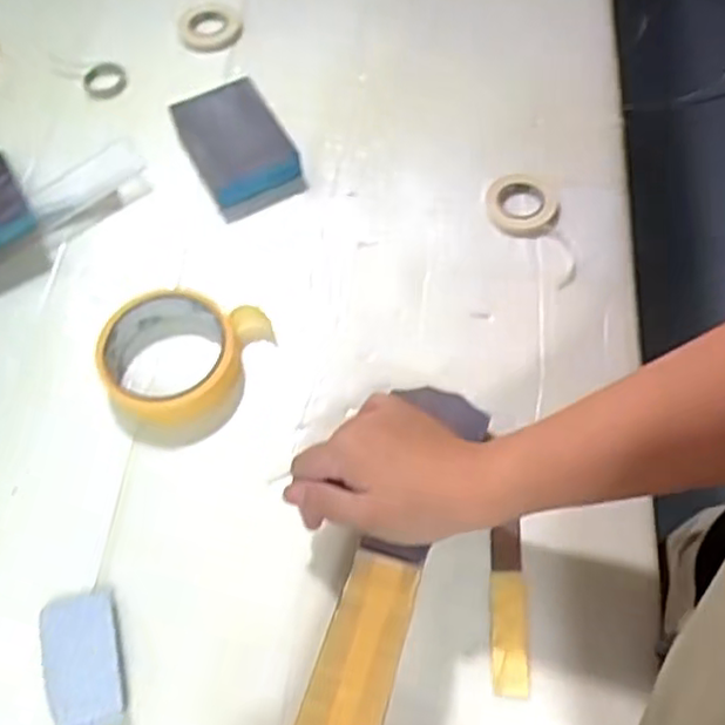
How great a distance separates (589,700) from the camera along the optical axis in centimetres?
41.1

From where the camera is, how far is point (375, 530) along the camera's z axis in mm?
400

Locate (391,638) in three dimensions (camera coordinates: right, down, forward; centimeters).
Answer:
(1.4, 13.6, 37.7)

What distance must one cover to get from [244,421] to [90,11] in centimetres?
47.8

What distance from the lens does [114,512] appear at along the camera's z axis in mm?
477

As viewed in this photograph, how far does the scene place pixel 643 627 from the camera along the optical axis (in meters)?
0.428

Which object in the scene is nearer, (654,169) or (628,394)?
(628,394)

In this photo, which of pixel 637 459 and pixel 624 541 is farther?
pixel 624 541

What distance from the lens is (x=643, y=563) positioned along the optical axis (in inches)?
17.39

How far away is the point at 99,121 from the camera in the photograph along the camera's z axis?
0.638 metres

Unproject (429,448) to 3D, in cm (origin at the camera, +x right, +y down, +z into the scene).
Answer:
(3.6, 4.6, 40.5)

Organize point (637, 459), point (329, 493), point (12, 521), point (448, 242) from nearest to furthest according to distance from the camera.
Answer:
point (637, 459) < point (329, 493) < point (12, 521) < point (448, 242)

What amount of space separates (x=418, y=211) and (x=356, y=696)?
0.348 metres

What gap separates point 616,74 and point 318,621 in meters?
0.533

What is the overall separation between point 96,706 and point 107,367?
0.206m

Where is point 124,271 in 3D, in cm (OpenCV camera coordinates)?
(-17.5, -6.7, 56.1)

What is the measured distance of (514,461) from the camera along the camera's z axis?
1.249 ft

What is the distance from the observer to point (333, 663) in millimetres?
370

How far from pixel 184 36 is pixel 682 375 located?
0.531m

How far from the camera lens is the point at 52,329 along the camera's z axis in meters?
0.541

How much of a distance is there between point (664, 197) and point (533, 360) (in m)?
1.326

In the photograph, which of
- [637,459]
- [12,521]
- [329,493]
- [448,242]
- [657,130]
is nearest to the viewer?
[637,459]

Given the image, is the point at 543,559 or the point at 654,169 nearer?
the point at 543,559
